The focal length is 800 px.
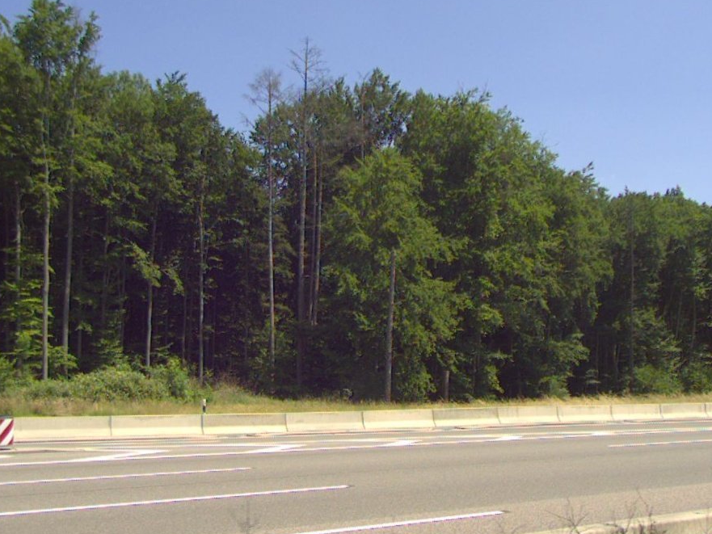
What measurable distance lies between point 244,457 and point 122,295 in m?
59.4

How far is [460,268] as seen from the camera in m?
66.9

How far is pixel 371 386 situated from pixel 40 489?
151 ft

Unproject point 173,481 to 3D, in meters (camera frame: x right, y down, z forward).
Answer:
(-3.13, 3.52, 13.15)

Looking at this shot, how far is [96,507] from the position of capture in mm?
10069

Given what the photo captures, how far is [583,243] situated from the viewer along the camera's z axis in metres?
77.6

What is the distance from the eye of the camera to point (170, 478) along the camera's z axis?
13.2 metres

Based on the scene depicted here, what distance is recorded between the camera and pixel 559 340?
80.0m

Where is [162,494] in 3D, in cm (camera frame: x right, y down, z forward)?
(-290, 326, 1147)

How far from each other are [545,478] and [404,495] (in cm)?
321

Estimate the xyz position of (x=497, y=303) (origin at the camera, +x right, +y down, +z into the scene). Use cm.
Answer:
(1158, 301, 6830)

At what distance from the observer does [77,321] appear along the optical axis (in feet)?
207

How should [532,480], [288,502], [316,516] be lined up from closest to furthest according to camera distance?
[316,516], [288,502], [532,480]

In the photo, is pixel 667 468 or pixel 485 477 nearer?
pixel 485 477

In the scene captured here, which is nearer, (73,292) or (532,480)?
(532,480)

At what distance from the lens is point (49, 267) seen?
68.8 meters

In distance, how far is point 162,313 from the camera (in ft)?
254

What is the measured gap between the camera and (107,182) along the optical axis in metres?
65.5

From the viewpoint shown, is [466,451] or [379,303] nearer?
[466,451]

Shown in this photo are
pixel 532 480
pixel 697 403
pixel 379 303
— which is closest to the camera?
pixel 532 480

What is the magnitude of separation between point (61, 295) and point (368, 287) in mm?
25381

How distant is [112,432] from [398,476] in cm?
1680

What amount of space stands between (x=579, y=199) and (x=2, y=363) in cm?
5716
